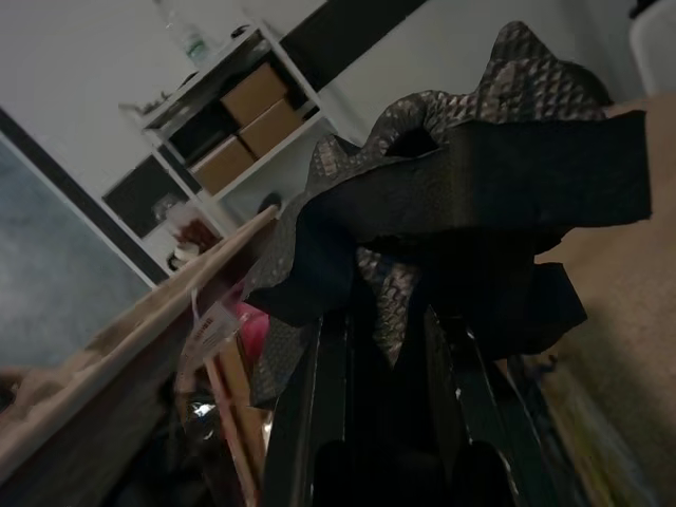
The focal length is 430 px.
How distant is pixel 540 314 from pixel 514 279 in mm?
14

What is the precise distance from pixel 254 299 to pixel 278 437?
0.038 metres

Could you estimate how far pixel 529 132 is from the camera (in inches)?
2.89

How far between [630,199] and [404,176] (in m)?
0.038

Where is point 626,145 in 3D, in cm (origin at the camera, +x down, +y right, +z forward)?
(-1.8, 4.6, 7.1)

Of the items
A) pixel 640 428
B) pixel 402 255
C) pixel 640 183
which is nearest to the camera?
pixel 640 183

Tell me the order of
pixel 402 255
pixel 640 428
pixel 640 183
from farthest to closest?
1. pixel 640 428
2. pixel 402 255
3. pixel 640 183

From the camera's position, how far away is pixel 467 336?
8.4cm

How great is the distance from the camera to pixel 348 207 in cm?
9.3

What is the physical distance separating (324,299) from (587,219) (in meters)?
0.054

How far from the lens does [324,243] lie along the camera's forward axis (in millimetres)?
96

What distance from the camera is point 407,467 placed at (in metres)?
0.079

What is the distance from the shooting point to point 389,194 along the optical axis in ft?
0.288

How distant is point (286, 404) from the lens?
0.077m

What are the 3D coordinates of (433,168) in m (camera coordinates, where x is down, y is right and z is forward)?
(-0.016, 0.016, 0.081)

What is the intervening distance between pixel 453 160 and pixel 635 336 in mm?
284

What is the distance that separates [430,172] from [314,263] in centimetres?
3.2

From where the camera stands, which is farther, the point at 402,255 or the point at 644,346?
the point at 644,346

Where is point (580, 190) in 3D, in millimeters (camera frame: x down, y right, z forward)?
(-10, 39, 72)

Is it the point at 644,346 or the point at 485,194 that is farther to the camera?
the point at 644,346

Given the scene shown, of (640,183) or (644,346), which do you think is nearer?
(640,183)

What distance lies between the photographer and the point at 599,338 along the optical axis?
12.11 inches

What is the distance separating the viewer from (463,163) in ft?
0.249
